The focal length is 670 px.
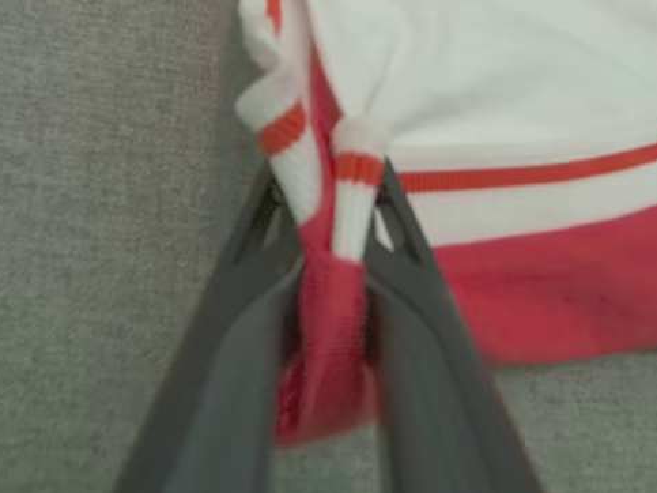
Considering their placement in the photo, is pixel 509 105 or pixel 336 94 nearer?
pixel 336 94

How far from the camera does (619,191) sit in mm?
140

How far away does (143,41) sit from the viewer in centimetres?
13.2

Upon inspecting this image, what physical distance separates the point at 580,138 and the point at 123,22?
0.099 meters

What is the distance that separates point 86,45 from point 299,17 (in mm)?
44

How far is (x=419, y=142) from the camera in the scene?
0.125 metres

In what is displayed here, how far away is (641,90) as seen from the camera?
154mm

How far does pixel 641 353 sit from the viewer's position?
0.152 metres

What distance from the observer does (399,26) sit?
12.9cm

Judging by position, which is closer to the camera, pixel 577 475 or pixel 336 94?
pixel 336 94

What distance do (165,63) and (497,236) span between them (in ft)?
0.244

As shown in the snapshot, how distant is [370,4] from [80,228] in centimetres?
7.1

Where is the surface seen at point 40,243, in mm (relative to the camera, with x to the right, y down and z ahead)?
(-50, 0, 115)

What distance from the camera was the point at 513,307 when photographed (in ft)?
0.442

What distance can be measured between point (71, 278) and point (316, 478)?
5.4cm

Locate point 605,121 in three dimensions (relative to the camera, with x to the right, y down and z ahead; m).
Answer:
(0.061, -0.027, 0.145)

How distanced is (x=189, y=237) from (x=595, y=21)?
11.2 cm

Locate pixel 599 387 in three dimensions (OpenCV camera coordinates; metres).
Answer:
(0.057, 0.029, 0.146)

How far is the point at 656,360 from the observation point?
0.153 m

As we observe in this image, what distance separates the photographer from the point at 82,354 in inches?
4.47
